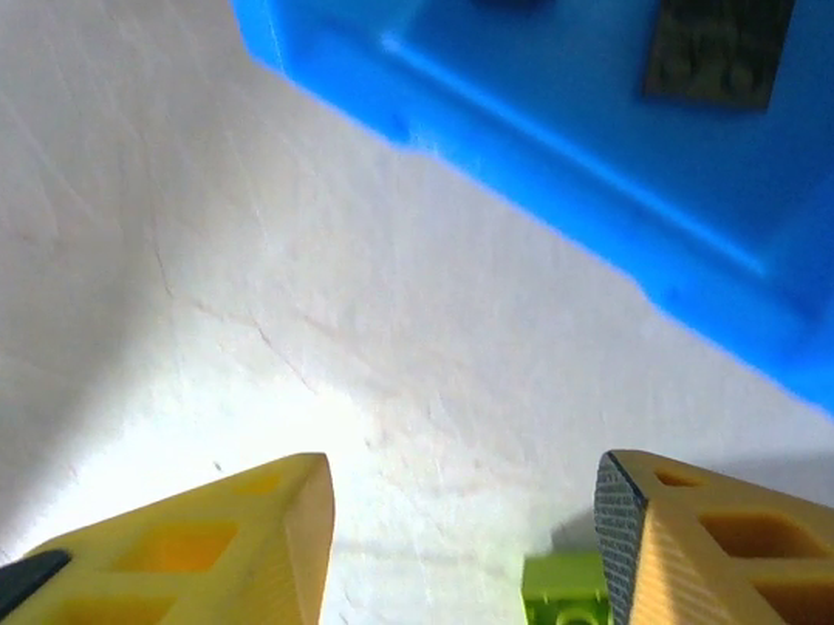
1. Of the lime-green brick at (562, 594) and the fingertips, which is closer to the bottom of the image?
The lime-green brick at (562, 594)
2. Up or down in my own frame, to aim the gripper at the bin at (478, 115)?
up
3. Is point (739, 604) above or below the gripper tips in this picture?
Below
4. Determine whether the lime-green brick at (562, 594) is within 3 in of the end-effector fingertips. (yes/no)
No
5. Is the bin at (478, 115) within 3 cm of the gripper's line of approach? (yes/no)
No
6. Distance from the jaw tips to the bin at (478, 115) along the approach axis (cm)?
7.0
